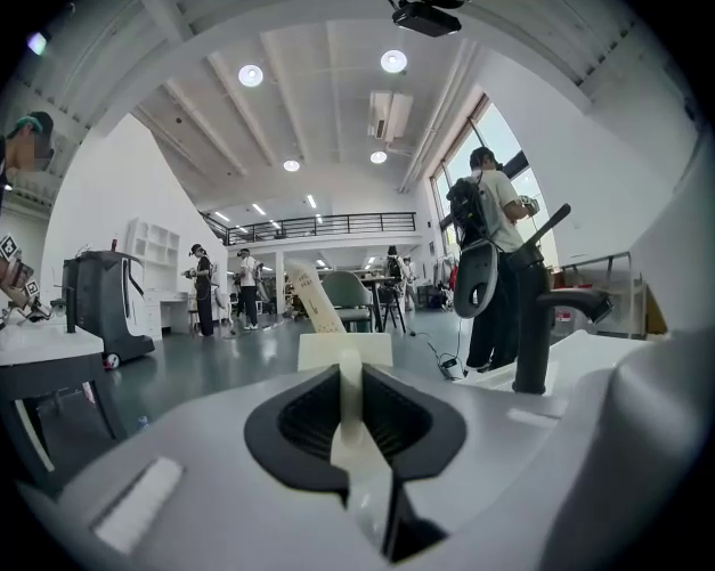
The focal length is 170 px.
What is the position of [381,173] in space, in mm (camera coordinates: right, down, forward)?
(1041, -4699, 6455)

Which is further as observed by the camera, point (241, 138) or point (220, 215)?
point (220, 215)

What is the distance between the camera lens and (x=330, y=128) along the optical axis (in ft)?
15.056

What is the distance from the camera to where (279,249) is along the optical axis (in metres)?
6.002

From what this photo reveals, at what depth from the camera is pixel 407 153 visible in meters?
4.895

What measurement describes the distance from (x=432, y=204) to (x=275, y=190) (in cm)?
619.8

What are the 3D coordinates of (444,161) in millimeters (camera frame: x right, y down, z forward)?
(2719, -3830, 4336)

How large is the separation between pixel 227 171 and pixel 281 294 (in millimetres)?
5796

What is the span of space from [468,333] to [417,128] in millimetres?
5948

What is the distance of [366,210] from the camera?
6.561 metres

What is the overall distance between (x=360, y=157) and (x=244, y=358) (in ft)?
24.461

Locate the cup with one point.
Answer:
(346, 349)

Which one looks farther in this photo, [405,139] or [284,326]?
[405,139]

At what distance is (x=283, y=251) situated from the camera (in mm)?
6023

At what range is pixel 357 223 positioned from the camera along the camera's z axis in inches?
257.25

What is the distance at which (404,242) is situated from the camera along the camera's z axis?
634.5 centimetres

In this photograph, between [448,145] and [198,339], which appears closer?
[198,339]

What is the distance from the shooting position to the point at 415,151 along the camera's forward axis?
4.581 metres
